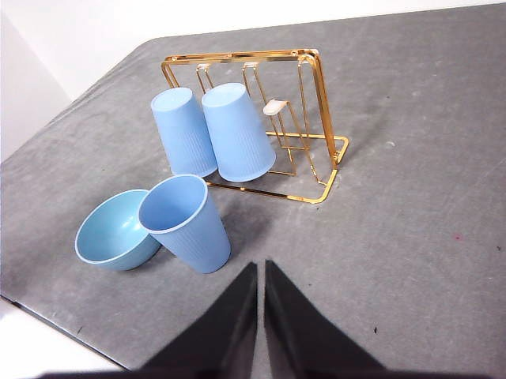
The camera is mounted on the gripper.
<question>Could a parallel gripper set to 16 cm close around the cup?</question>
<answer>yes</answer>
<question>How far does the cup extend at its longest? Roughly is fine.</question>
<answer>12 cm</answer>
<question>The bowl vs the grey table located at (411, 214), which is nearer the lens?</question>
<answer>the grey table</answer>
